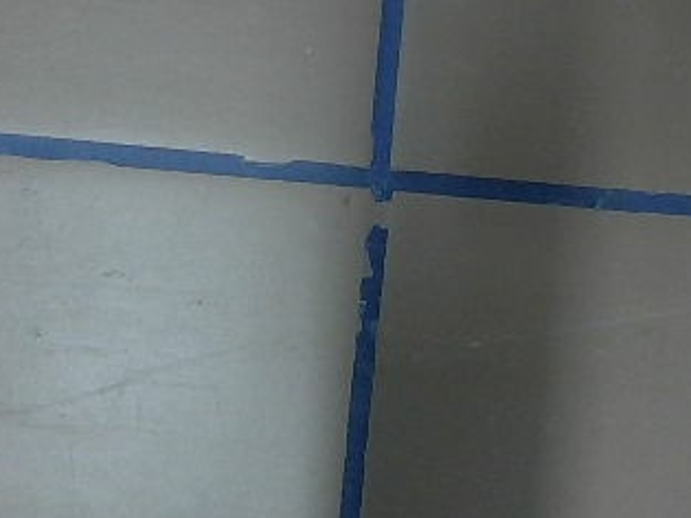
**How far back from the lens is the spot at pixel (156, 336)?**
0.48 metres

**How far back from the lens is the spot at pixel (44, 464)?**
0.49 metres

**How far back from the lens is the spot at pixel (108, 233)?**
0.47 metres

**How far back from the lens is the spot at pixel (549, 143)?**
0.47 metres

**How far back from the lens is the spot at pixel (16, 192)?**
0.47 metres

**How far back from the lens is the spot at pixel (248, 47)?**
0.46 metres

